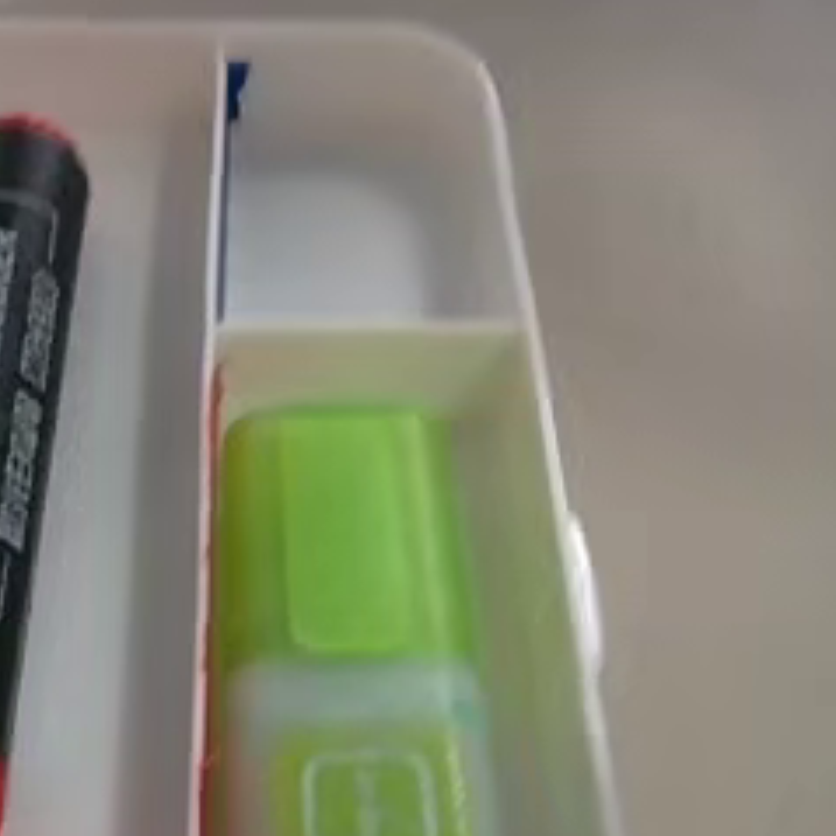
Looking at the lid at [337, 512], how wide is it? 0.027 meters
